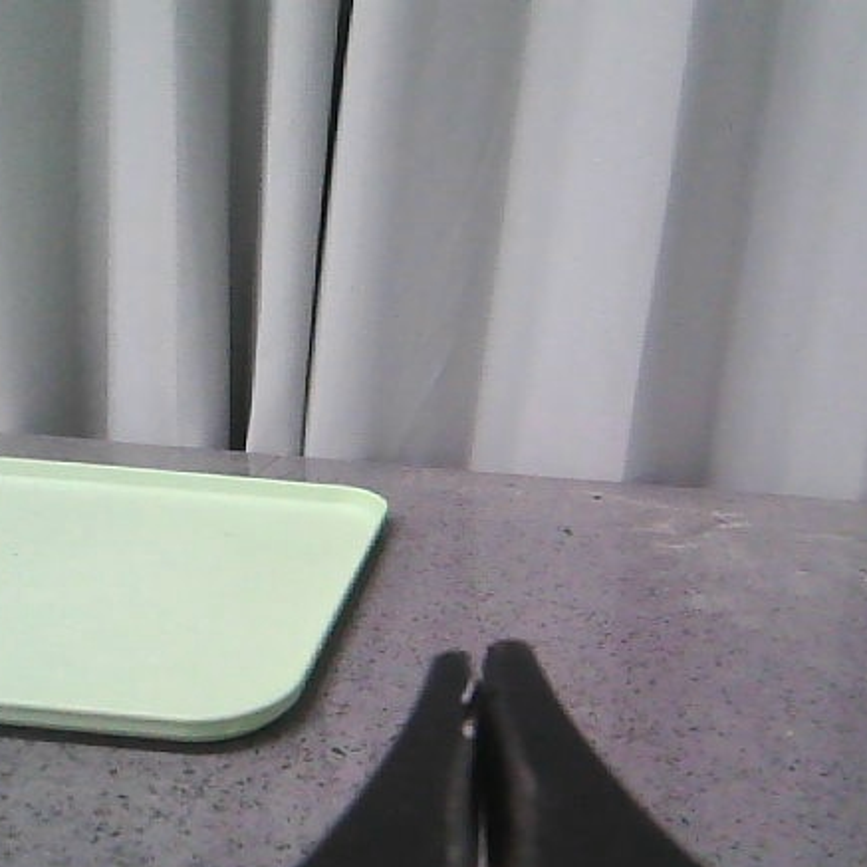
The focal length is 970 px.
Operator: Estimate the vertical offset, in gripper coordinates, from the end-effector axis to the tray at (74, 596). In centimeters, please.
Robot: down: 14.5
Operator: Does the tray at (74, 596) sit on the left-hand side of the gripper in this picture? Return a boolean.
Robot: true
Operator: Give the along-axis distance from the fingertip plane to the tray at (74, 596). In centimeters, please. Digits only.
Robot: 29.4
